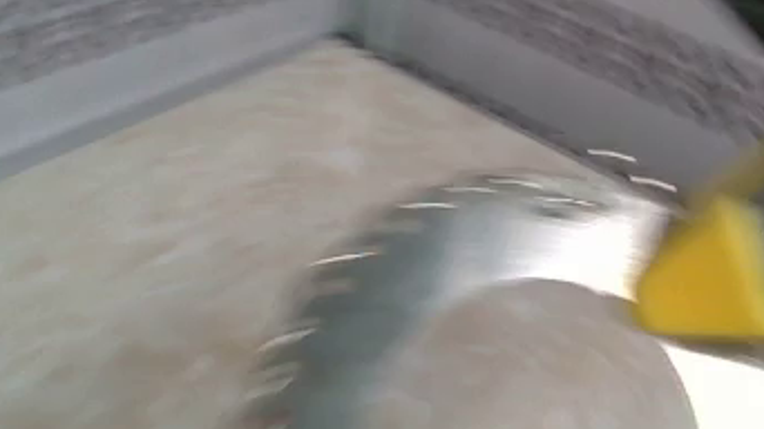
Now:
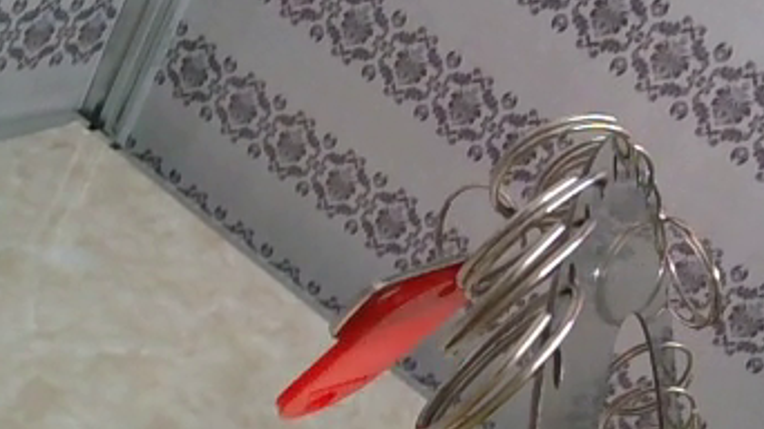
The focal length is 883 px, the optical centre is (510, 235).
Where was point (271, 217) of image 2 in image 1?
[537, 94]
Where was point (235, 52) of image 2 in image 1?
out of view
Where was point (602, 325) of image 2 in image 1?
moved
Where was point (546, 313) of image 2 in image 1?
moved
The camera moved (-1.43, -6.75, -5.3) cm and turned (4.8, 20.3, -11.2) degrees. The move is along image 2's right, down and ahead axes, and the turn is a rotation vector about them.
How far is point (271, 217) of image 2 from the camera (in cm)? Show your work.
Same point in image 1: (537, 94)
Lens distortion: small
With the camera's turn undone = (537, 94) rotated by (-4.8, -20.3, 11.2) degrees = (238, 141)
Shift in y = 141 - 217 = -76 px
Pixels from centre = 141 - 235 = -94 px
Depth = (focal length * move down - pixels from centre * move ahead) / shift = (883 * (-6.75) - (-94) * (-5.3)) / (-76) = (-5960.25 - 498.2) / (-76) = -6458.45 / (-76) = 85.0 cm
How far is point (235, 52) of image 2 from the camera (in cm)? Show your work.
Same point in image 1: out of view, so can't triangulate
Depth by eye ~ 81.4 cm
